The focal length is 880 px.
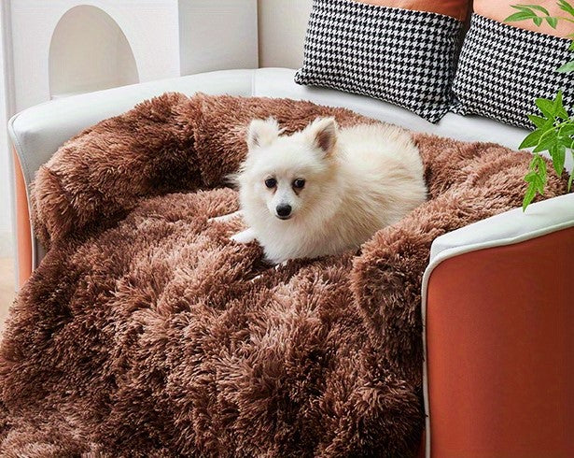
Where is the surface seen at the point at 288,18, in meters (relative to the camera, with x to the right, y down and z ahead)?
(0.01, -0.67, 2.80)

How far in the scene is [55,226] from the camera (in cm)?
200

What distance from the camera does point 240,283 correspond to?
1.67 meters

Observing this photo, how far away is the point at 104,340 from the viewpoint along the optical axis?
5.68 feet

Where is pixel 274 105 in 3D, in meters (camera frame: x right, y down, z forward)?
(-0.03, -0.32, 2.25)

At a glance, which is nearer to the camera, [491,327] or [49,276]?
[491,327]

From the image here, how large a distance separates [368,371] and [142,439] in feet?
1.59

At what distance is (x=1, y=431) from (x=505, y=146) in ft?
4.14

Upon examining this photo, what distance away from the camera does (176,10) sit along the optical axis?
2648 mm

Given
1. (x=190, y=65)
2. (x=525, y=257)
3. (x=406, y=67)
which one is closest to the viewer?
(x=525, y=257)

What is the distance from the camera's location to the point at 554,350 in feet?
4.46

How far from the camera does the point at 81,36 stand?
10.4 ft

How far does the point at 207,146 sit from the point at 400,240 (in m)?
0.91

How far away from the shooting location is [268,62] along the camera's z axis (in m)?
2.91

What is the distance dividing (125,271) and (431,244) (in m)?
0.68

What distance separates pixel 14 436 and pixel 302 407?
674mm

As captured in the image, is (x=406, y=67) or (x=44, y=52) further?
(x=44, y=52)

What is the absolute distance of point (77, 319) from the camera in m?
1.78

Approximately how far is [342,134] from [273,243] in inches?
15.6

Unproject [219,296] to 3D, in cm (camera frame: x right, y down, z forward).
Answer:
(-12, 13, 162)

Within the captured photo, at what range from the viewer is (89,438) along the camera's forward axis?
1664 mm

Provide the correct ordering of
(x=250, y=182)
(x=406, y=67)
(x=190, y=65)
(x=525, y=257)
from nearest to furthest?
(x=525, y=257)
(x=250, y=182)
(x=406, y=67)
(x=190, y=65)

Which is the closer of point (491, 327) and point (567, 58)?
point (491, 327)
